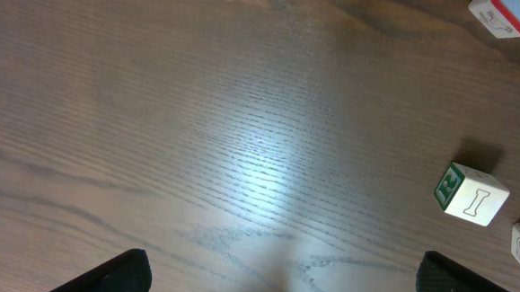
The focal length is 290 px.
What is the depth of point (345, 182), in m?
0.241
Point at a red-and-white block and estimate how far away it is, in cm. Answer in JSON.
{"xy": [510, 17], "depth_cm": 15.6}
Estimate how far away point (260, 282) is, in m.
0.299
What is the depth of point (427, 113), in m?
0.210
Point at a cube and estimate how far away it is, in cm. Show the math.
Location: (471, 194)
Endpoints: (462, 218), (479, 171)
Size in pixels = sqrt((479 - 462)^2 + (218 - 171)^2) = 50 px
True size: about 3.6 cm
Distance from the camera = focal length * true size / size in pixels = 290 * 3.6 / 50 = 20.9 cm
